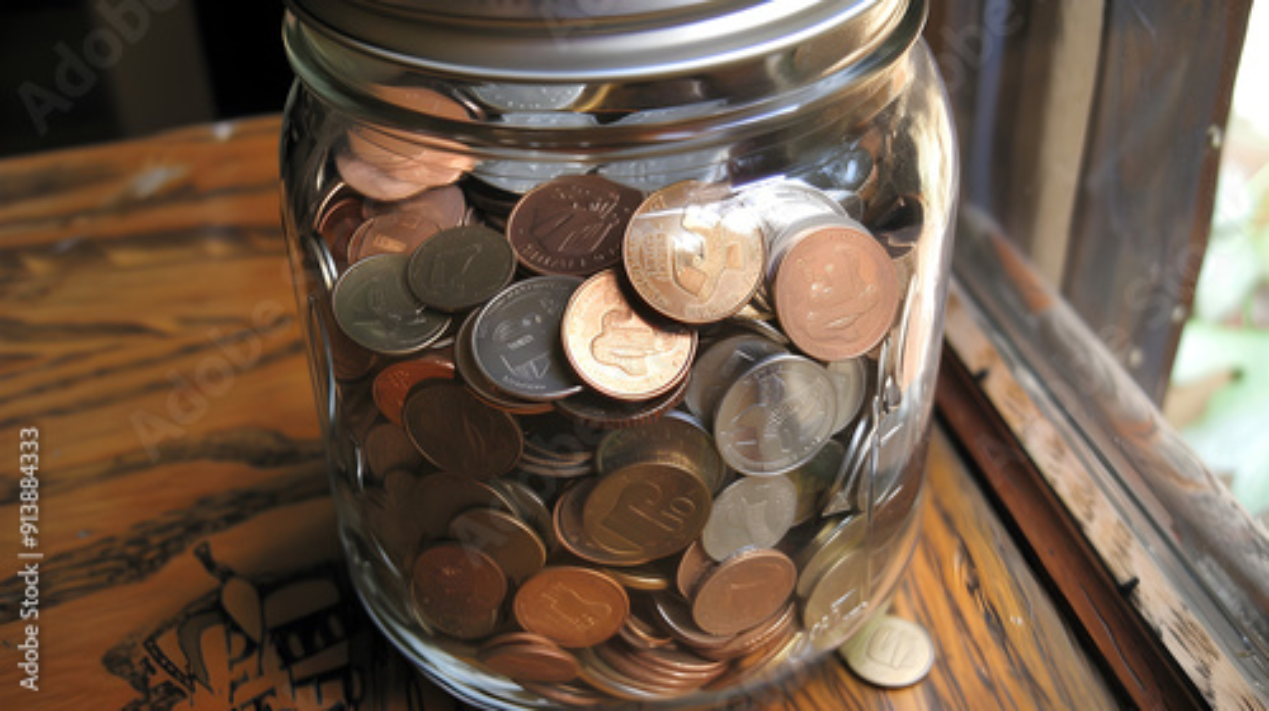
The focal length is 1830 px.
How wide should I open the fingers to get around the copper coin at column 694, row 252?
21 millimetres
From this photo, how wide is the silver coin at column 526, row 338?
17 millimetres
